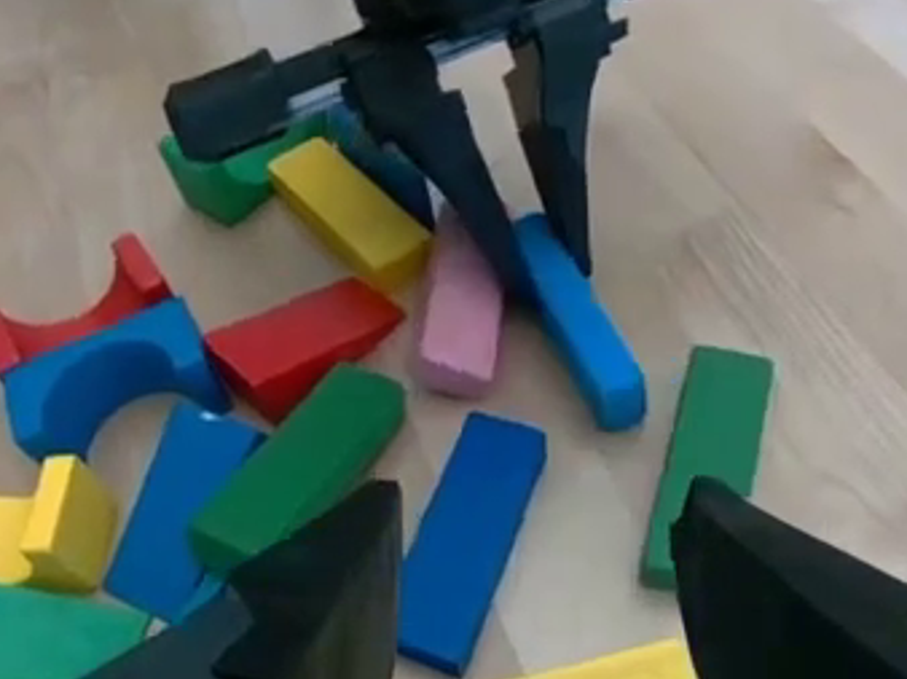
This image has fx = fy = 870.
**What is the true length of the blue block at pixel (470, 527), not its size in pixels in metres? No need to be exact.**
0.07 metres

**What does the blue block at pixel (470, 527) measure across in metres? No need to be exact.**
0.03 metres

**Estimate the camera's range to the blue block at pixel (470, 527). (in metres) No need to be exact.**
0.24 metres

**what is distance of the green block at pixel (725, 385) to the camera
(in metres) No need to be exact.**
0.26 metres

